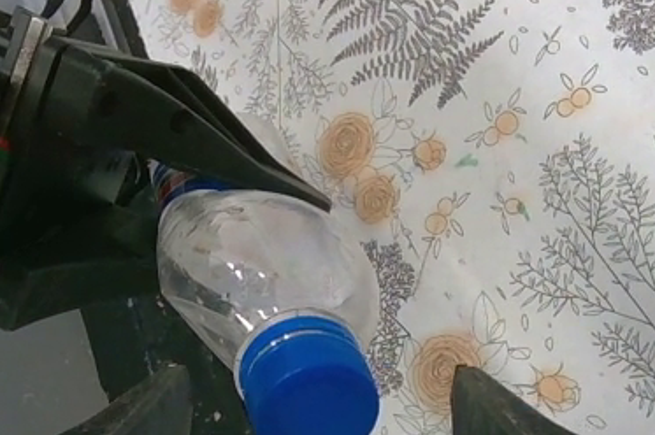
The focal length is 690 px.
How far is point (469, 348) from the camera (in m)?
0.338
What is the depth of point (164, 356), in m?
0.476
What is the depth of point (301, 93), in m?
0.429
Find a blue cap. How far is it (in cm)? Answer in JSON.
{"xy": [309, 388], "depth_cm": 15.0}
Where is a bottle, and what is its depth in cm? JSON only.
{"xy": [262, 270], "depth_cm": 18.2}
